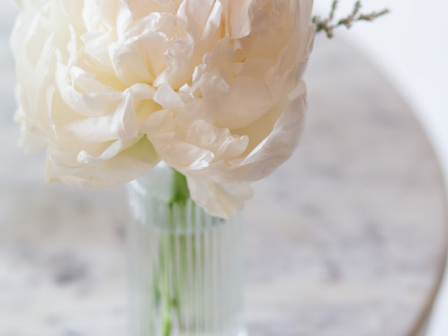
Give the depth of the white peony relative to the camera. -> 49.8cm or so.
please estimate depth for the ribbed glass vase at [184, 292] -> Close to 59.5cm.
